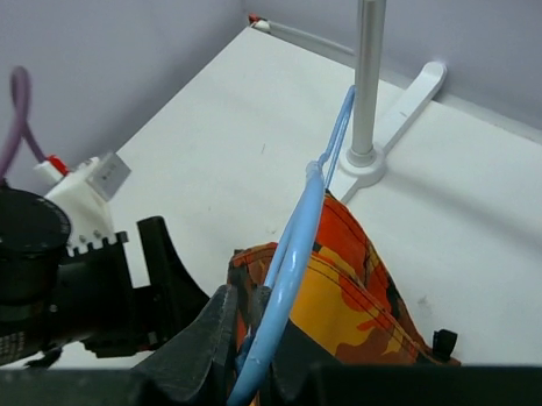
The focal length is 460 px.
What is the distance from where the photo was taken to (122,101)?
27.62 inches

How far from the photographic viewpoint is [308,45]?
752mm

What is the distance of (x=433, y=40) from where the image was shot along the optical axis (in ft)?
2.040

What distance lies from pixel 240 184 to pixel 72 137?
0.857 feet

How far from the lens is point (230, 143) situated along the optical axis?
664mm

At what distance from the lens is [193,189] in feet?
2.071

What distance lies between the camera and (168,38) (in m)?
0.716

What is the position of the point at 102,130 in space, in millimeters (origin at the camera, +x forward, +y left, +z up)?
(699, 260, 111)

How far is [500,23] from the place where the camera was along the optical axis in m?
0.544

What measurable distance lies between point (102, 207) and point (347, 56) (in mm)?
514

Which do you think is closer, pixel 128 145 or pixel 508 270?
pixel 508 270

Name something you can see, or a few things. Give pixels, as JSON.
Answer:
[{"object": "thin light-blue wire hanger", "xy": [287, 269]}]

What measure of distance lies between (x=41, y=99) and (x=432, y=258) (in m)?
0.530

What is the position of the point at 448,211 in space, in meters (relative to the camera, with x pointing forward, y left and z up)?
(0.554, -0.209, -0.010)

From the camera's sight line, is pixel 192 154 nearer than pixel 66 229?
No

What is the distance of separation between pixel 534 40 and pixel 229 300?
54.8cm

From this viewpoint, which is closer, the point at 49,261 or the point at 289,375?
the point at 289,375

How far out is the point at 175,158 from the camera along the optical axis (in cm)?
66.6
